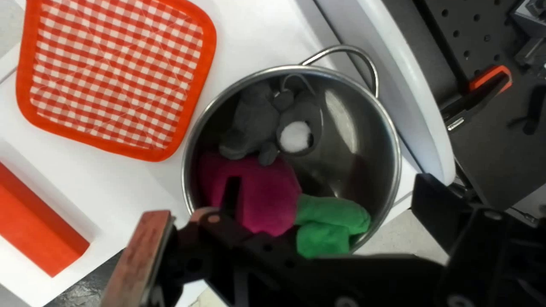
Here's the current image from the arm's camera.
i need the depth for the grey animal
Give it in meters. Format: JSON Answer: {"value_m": 0.191}
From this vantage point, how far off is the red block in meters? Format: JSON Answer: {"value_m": 0.212}
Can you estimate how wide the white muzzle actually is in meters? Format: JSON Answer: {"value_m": 0.020}
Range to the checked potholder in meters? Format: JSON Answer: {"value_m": 0.205}
